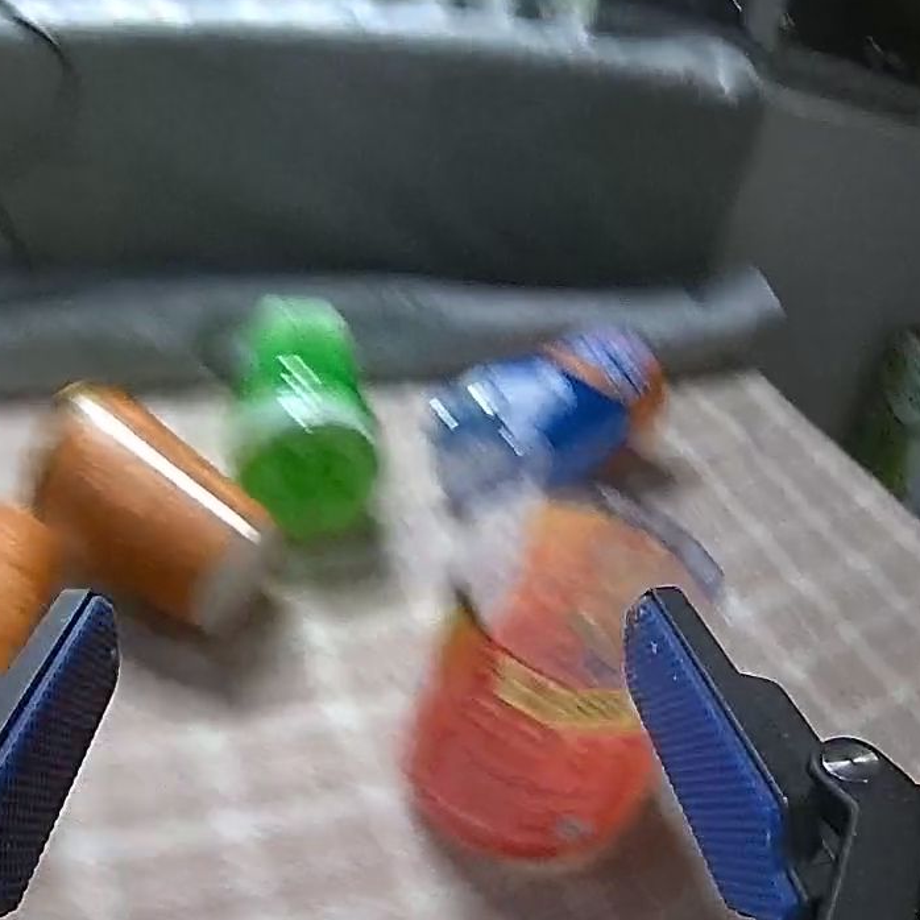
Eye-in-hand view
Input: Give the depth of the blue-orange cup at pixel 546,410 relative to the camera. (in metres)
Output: 0.350
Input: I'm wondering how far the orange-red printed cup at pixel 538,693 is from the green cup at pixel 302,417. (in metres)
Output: 0.165
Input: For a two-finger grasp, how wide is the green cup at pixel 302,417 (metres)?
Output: 0.060
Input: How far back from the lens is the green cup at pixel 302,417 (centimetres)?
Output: 32.1
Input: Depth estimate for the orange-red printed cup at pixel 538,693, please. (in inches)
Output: 7.2
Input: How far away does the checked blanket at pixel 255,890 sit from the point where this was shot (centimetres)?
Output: 20.6
